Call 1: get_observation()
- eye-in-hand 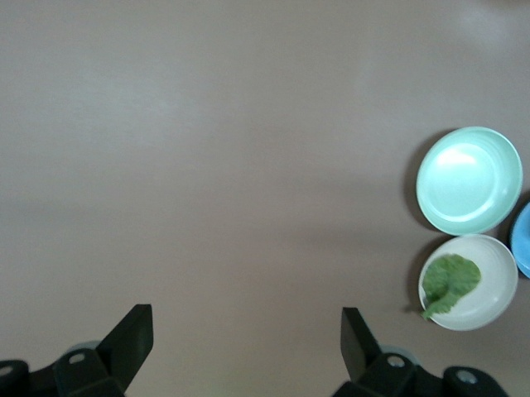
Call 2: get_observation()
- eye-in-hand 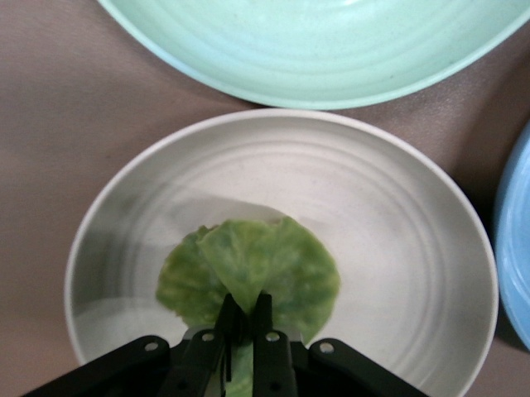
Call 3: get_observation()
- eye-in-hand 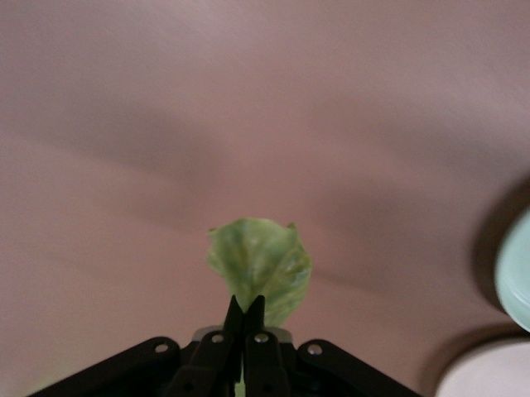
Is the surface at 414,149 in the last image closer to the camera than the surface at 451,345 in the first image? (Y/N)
Y

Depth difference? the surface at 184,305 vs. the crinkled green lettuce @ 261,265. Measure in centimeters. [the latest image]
25cm

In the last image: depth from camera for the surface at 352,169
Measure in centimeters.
31cm

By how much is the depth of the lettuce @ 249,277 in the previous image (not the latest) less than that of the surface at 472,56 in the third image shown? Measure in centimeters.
12cm

